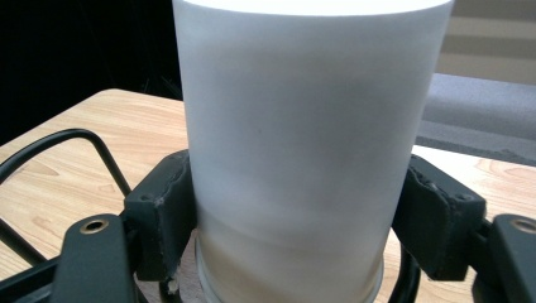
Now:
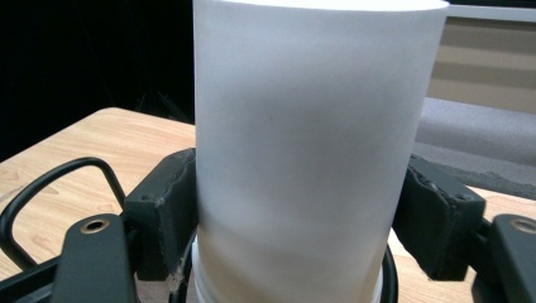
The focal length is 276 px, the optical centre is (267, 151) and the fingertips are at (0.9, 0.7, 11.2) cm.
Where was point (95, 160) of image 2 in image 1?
[86, 133]
